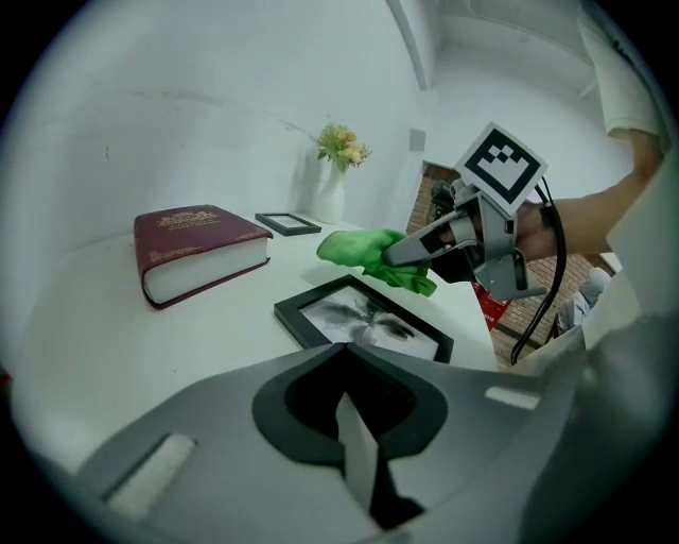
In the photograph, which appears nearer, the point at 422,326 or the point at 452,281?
the point at 422,326

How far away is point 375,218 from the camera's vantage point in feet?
4.066

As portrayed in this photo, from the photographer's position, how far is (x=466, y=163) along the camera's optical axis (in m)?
0.099

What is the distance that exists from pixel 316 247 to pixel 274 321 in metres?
0.204

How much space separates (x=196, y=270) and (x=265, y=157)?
0.392 meters

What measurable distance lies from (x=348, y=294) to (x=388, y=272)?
59 mm

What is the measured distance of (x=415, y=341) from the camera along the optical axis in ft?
0.462

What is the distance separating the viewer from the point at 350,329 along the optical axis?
0.459 feet

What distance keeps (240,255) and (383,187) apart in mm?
1224

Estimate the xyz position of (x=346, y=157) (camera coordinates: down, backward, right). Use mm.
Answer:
(-322, -404, 13)

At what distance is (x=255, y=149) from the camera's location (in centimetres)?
32.6

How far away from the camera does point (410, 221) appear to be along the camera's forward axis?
1693 millimetres

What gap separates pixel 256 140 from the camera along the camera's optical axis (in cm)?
31.5

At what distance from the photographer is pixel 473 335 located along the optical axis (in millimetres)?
176

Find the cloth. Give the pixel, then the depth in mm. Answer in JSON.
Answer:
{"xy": [367, 254], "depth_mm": 184}

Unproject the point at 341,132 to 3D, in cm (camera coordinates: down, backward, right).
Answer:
(-37.5, -35.6, -0.2)

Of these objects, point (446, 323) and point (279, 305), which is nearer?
point (279, 305)

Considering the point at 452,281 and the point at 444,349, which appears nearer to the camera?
the point at 444,349
